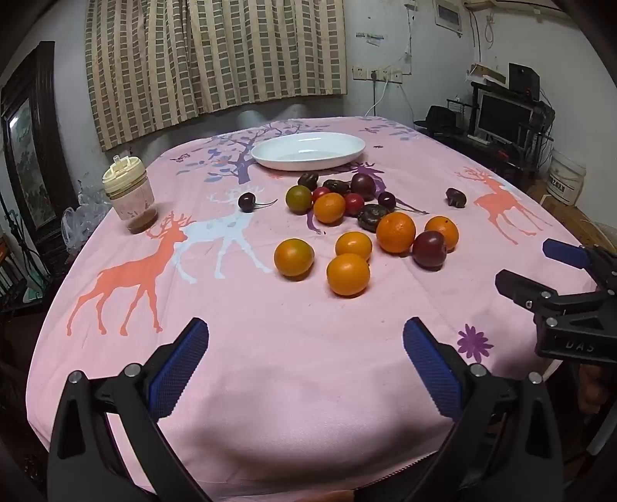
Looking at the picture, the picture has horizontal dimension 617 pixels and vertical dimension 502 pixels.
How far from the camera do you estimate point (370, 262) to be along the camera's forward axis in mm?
241

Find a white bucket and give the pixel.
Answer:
[565,180]

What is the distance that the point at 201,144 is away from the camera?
0.700 m

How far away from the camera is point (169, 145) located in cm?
107.5

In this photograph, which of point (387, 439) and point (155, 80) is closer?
point (387, 439)

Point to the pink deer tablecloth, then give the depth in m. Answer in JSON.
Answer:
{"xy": [270, 348], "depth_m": 0.176}

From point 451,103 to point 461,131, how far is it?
1.070 ft

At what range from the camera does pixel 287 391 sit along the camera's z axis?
0.477 feet

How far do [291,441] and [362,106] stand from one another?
151.0 cm

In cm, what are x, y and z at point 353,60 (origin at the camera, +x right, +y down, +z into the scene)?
(27.4, -110.6, 100.5)

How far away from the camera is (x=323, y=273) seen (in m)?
0.237

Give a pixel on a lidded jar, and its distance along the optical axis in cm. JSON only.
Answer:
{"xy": [129, 199], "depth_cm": 29.5}

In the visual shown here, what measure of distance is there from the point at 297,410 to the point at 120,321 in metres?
0.212

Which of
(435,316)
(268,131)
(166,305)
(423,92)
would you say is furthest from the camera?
(423,92)

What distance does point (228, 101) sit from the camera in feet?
3.064

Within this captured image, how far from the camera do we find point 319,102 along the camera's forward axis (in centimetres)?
114.3

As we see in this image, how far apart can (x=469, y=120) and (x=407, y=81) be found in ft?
1.799

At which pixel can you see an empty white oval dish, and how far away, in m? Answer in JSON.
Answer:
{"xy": [309, 151], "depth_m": 0.535}

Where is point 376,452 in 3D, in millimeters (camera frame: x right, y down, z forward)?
(44, 122, 103)

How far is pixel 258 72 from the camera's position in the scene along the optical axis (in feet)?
2.935

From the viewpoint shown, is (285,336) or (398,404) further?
(285,336)
